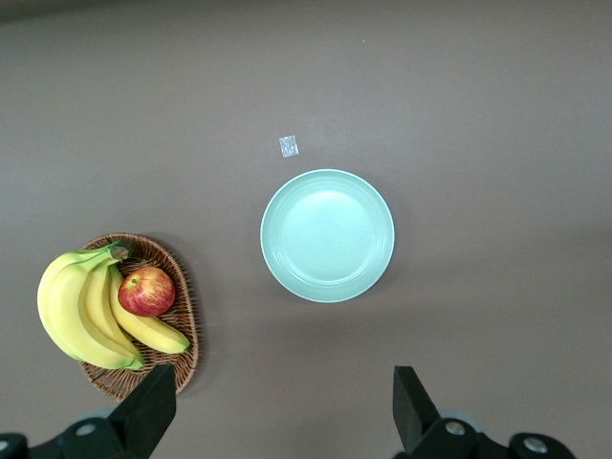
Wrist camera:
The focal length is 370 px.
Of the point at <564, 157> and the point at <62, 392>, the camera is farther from the point at <62, 392>.
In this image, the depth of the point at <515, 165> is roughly 53.8 centimeters.
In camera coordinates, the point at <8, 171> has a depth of 60.5 centimeters.
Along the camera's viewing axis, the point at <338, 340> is 58.5 centimeters out.
